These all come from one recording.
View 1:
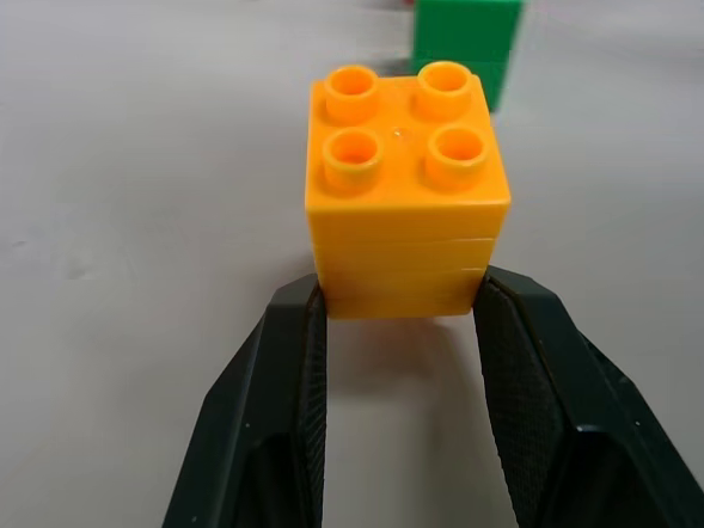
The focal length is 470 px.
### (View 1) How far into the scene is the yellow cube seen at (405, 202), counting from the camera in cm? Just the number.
7.7

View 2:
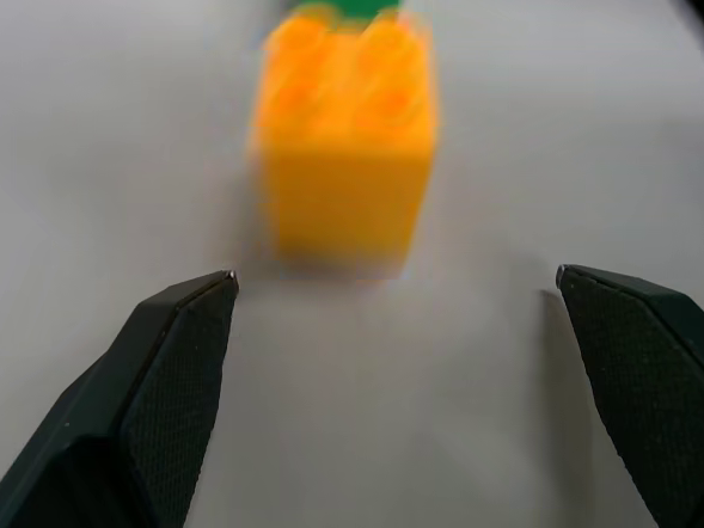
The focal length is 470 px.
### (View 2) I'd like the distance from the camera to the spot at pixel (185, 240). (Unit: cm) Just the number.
10.4

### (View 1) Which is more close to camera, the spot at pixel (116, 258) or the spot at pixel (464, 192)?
spot at pixel (464, 192)

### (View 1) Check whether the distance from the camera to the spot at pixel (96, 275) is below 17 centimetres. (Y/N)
Y

